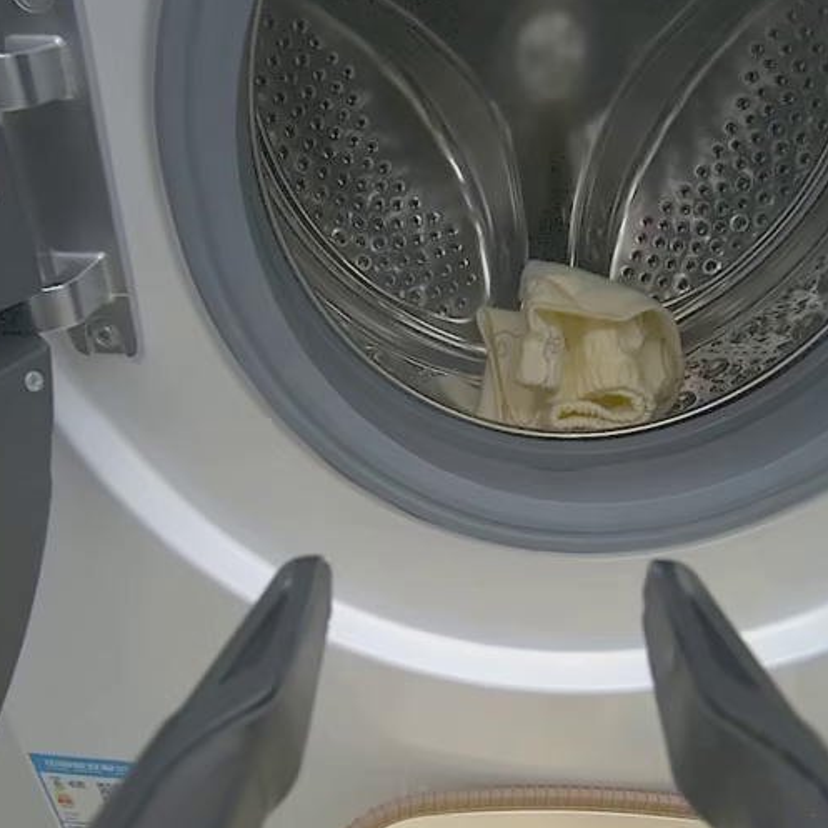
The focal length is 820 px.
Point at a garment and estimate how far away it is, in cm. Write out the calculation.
Pixel: (585, 357)
Endpoints: (485, 343), (682, 353)
Apparent size = sqrt((682 - 485)^2 + (353 - 343)^2) = 197 px
True size: about 11.5 cm
Depth = focal length * true size / apparent size = 820 * 11.5 / 197 = 47.9 cm
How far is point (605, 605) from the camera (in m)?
0.412
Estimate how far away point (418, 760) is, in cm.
45.2
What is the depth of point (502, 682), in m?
0.420
